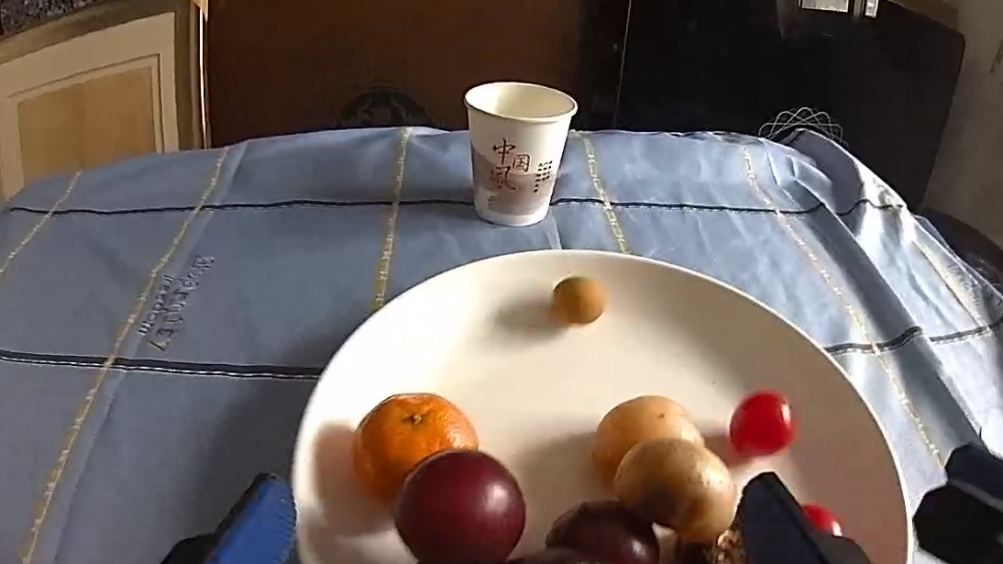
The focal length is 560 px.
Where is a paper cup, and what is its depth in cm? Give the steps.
Pixel: (522, 164)
Edge pixels: (469, 154), (563, 154)
Apparent span = 563 - 469 = 94 px
Real span: about 6.1 cm
Distance = focal length * real span / apparent span = 560 * 6.1 / 94 = 36.3 cm
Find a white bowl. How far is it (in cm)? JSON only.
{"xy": [506, 364], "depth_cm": 27.5}
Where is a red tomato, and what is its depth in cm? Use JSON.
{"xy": [763, 424], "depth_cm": 22.5}
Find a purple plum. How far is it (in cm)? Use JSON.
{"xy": [460, 508], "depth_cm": 15.5}
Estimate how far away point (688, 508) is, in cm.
16.8
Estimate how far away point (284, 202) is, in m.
0.386
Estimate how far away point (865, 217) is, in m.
0.426
